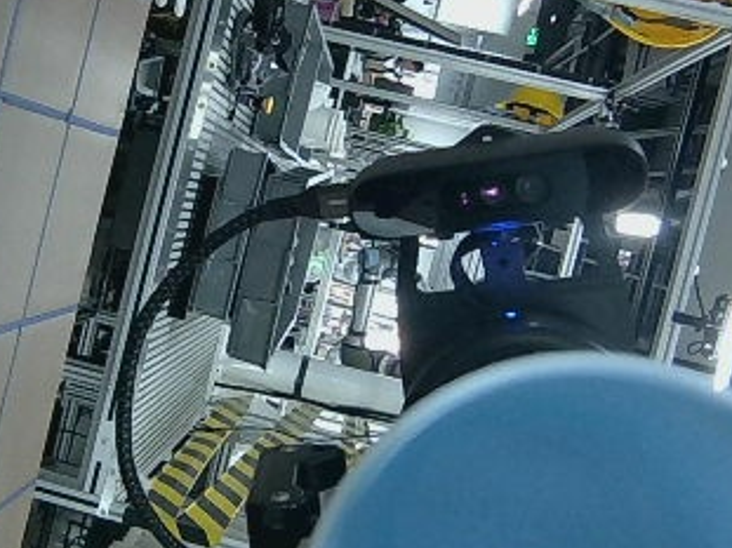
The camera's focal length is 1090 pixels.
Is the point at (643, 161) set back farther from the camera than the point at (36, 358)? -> no
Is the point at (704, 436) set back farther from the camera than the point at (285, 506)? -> no
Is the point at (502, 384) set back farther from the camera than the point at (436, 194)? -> no
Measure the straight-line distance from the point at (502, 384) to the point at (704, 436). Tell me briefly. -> Roughly 3.5 cm in a straight line.
